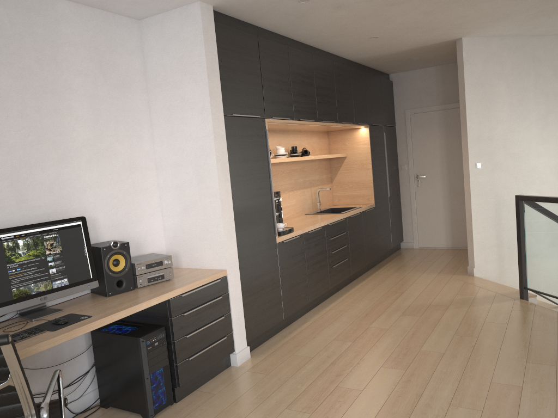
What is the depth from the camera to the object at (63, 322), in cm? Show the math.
Edge pixels: (36, 326), (91, 316)
Real span across the line of sight ≈ 30.4 cm
Span in the image = √((91 - 36)² + (326 - 316)²) = 56 px
Focal length ≈ 480 px
Depth = focal length · real span / span in the image = 480 · 30.4 / 56 = 260.6 cm
